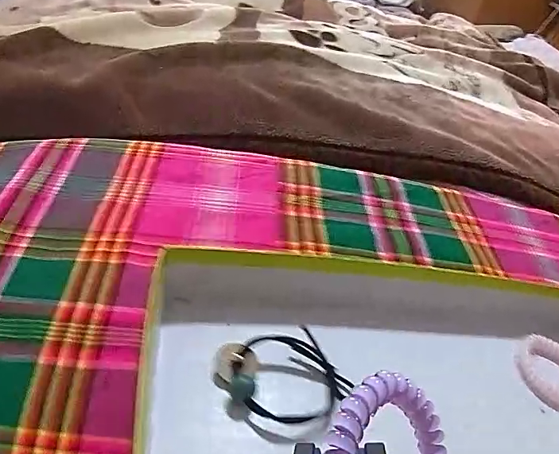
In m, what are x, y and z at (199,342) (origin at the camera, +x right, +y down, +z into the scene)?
(-0.041, 0.057, 0.239)

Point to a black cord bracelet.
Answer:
(289, 379)

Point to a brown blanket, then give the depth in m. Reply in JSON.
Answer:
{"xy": [269, 93], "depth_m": 0.727}

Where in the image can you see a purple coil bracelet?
[404,407]

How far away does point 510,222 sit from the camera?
1.380 ft

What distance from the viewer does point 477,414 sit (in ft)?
0.747

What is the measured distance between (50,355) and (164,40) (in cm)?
69.7

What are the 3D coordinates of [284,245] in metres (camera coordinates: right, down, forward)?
(0.003, 0.012, 0.321)

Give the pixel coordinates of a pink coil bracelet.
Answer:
(554, 382)

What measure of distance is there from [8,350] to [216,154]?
0.238 meters

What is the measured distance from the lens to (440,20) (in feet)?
5.230

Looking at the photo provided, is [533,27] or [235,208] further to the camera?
[533,27]

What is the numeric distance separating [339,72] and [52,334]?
768 mm

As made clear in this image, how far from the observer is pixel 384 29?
1318mm

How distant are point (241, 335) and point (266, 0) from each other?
1.266m

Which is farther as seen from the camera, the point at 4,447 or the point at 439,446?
the point at 4,447

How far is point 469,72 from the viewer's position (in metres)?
1.137

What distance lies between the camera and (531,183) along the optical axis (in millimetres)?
752

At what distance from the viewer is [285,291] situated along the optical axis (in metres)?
0.265

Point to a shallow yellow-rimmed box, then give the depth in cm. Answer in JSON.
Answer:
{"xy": [494, 438], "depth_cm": 21.6}

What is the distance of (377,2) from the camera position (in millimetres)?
2399

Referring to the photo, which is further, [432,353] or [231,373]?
[432,353]
